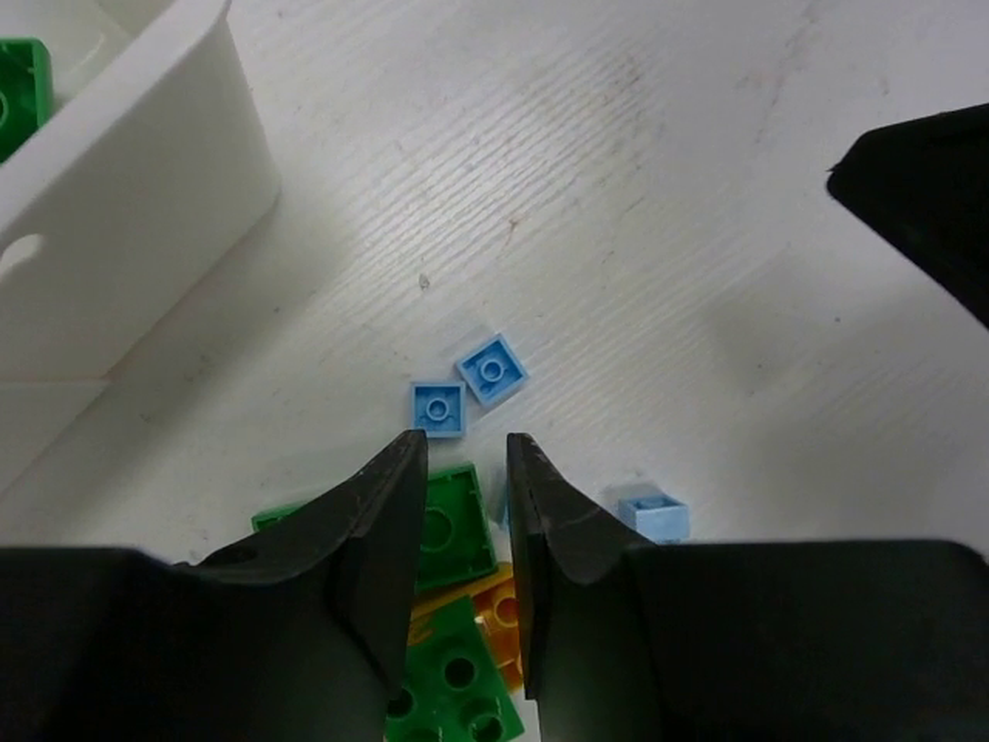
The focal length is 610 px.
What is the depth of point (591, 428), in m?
0.19
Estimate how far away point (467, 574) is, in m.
0.17
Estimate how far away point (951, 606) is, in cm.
3.2
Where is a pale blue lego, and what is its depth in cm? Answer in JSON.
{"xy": [492, 371], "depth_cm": 18.0}
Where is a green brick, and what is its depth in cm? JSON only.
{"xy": [455, 699], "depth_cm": 14.6}
